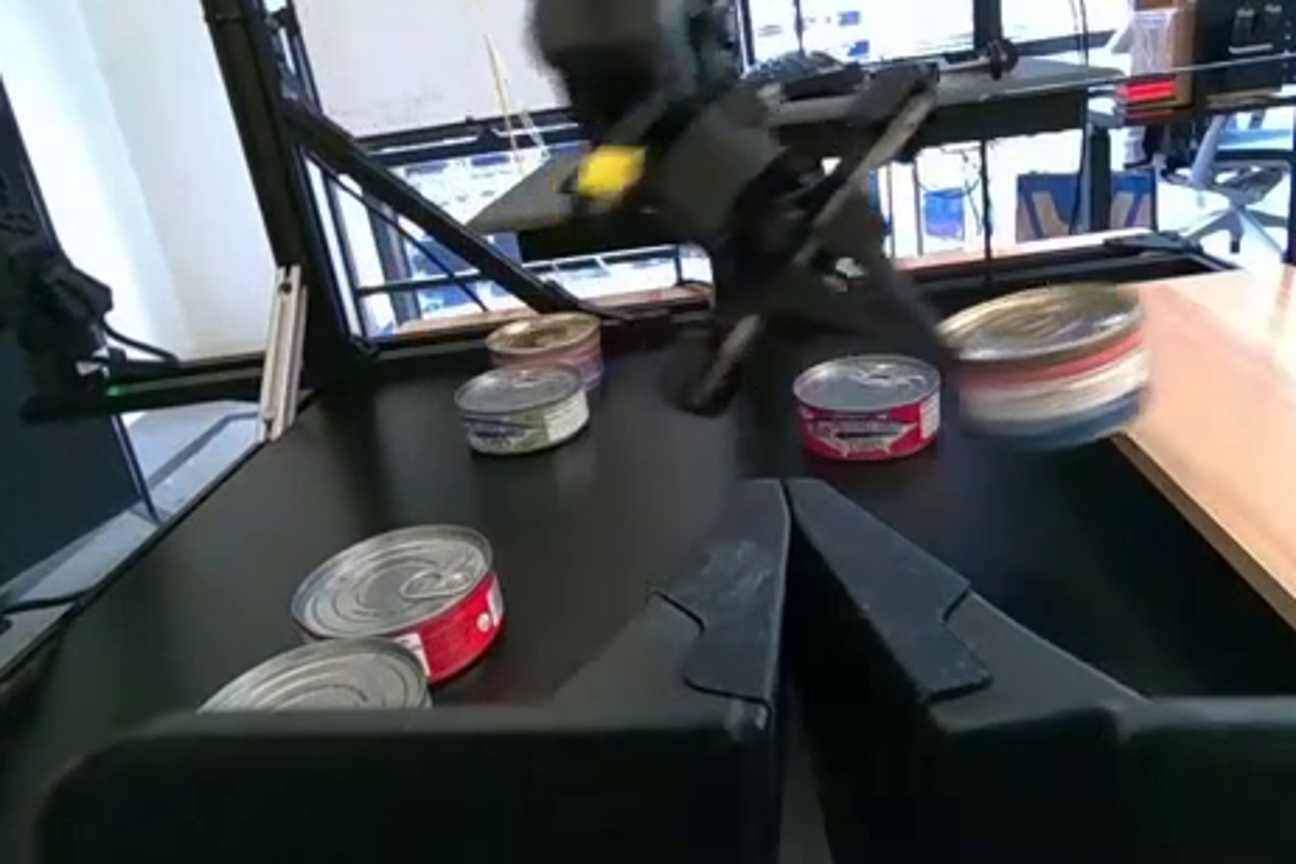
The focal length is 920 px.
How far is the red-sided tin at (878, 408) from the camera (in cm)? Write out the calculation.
Real size ≈ 7.8 cm
Edges: (800, 408), (938, 408)
Size in the image = 938 − 800 = 138 px
Depth = focal length × real size ÷ size in the image = 920 × 7.8 ÷ 138 = 52.0 cm
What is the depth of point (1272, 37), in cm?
177.2
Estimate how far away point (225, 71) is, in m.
0.676
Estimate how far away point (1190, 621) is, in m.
0.356
